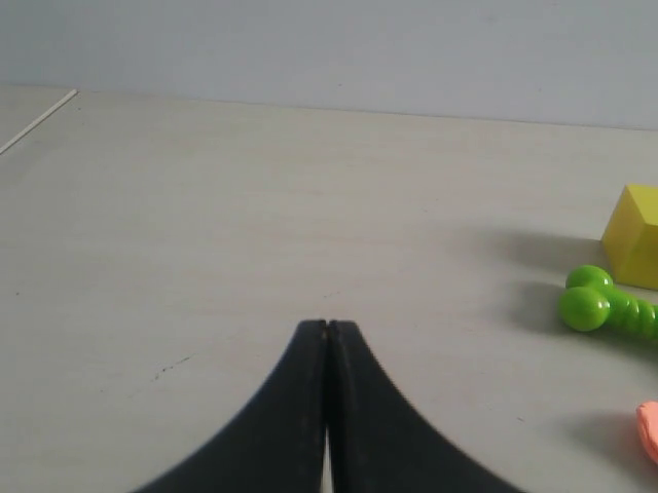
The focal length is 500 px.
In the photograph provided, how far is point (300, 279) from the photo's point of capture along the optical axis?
0.389 metres

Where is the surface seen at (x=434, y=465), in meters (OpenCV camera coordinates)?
(0.013, 0.030, 0.064)

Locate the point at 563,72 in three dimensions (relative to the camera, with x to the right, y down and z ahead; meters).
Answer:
(0.282, -0.180, 0.608)

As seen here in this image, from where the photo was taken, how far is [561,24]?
576mm

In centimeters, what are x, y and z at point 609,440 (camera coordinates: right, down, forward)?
(16.1, 12.4, 29.2)

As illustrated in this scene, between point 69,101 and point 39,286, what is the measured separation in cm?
35.9

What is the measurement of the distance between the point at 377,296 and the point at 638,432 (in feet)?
0.584

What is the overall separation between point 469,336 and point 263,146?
1.056 ft

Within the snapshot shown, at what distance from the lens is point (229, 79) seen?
2.119 ft

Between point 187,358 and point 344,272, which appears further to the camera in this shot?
point 344,272

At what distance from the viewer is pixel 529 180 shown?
53.2 cm

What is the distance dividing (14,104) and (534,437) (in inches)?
26.00

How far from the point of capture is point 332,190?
1.634ft

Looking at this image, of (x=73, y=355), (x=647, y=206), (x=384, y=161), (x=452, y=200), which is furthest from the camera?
(x=384, y=161)

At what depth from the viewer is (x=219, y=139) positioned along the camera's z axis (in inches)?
22.74

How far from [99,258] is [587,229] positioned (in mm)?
420

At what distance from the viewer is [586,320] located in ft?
1.130

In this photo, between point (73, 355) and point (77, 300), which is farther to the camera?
point (77, 300)

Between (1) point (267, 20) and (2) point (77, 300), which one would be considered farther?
(1) point (267, 20)

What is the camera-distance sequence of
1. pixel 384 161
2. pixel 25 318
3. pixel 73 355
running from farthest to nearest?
1. pixel 384 161
2. pixel 25 318
3. pixel 73 355

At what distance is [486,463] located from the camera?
0.909ft

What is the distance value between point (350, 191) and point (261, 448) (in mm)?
436

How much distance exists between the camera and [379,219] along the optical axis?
0.461 meters
